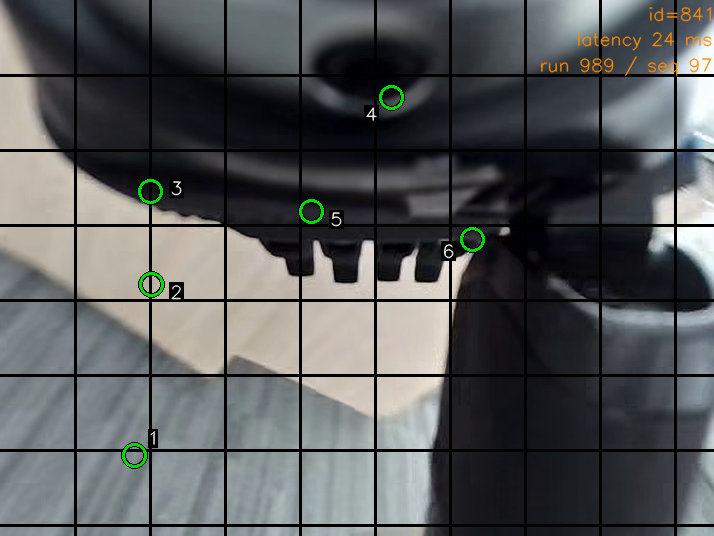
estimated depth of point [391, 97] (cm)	5
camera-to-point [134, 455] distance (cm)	60
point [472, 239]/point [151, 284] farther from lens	point [151, 284]
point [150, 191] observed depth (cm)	7
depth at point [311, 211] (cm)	6
